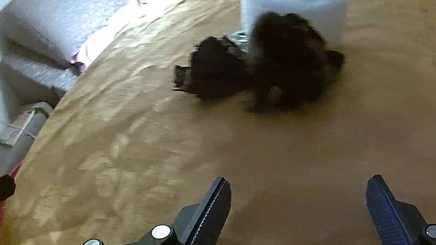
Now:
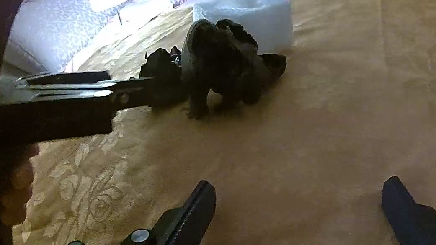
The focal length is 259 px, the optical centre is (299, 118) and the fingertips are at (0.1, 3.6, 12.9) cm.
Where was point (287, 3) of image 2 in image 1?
[343, 0]
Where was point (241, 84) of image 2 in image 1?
[308, 81]
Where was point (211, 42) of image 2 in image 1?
[280, 37]
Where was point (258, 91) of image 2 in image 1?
[324, 89]
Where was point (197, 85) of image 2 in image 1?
[262, 80]
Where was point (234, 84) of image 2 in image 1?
[301, 81]
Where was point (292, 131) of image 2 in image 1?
[359, 131]
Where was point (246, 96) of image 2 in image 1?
[309, 92]
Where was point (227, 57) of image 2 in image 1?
[296, 53]
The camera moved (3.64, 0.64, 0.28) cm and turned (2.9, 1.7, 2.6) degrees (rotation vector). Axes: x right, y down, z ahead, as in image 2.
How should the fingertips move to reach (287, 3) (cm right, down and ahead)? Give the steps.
In image 1: (343, 0)
Lens distortion: too large to triangulate
Depth by eye ≈ 19.5 cm
Right of the camera ≈ -0.9 cm
Down from the camera ≈ -9.2 cm
Offset = (right, down, depth) − fingertips = (-0.9, -9.2, 19.5) − (0.1, 3.6, 12.9) = (-1.0, -12.8, 6.6) cm
Between the fingers? no
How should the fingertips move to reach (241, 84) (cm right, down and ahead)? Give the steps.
In image 1: (308, 81)
Lens distortion: small
With the camera's turn undone = (308, 81) rotated by (-2.9, -1.7, -2.6) degrees = (299, 94)
Parallax in x = 299 − 241 = 58 px
Pixels from centre = 299 − 299 = 0 px
Depth = (focal length × move right − pixels from centre × move ahead) ÷ parallax = (259 × 3.64 − 0 × 0.28) ÷ 58 = (942.76 − 0) ÷ 58 = 942.76 ÷ 58 = 16.3 cm
Right of the camera = (x − centre x) × depth ÷ focal length = (241 − 299) × 16.3 ÷ 259 = -3.7 cm
Down from the camera = (y − centre y) × depth ÷ focal length = (84 − 118) × 16.3 ÷ 259 = -2.1 cm
Offset = (right, down, depth) − fingertips = (-3.7, -2.1, 16.3) − (0.1, 3.6, 12.9) = (-3.8, -5.7, 3.4) cm
Between the fingers? no
